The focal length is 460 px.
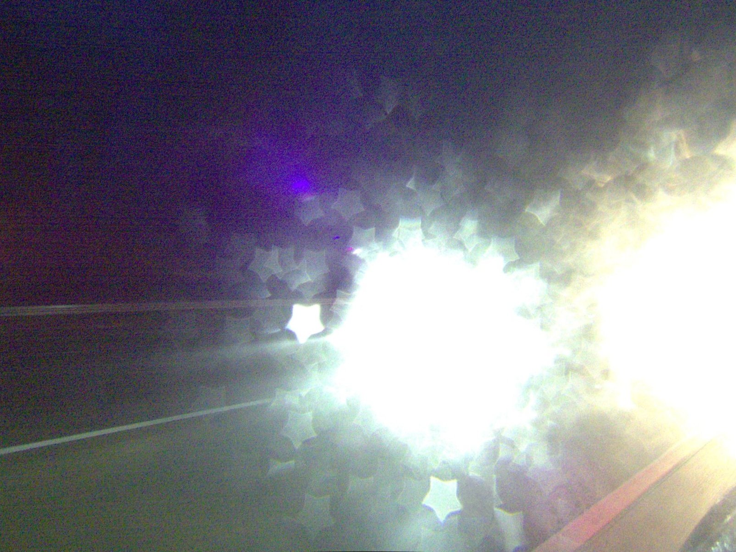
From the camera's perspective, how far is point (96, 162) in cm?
3662

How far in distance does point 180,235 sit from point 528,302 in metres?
80.3

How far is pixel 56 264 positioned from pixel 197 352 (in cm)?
1949

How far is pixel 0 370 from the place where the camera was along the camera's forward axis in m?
7.16

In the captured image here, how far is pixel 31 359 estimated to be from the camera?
26.8 ft

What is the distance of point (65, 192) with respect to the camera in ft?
115

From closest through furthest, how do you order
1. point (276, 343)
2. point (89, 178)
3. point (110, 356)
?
1. point (110, 356)
2. point (276, 343)
3. point (89, 178)

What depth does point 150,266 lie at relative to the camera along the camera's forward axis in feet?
88.4

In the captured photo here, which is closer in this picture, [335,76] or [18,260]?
[335,76]

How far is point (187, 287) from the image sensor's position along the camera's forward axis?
3079 cm

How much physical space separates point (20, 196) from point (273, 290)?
15393 mm

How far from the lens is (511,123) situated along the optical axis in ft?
3.46

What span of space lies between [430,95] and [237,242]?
1239 inches

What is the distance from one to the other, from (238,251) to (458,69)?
33146 mm

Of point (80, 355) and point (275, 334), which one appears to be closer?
point (80, 355)

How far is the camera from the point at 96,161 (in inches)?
1442

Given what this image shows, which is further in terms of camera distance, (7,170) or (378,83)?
(7,170)

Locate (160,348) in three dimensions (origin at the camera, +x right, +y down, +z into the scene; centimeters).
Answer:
(-434, 147, 957)

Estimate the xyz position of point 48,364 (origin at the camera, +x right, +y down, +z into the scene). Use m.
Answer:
(-5.23, 1.39, 7.50)

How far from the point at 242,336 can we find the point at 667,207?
68.6 m

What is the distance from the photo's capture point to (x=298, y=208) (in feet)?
98.8

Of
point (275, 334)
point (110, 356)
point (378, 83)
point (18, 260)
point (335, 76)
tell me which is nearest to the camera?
point (335, 76)

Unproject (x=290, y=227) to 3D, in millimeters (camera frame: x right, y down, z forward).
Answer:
(-5051, -3028, 29731)
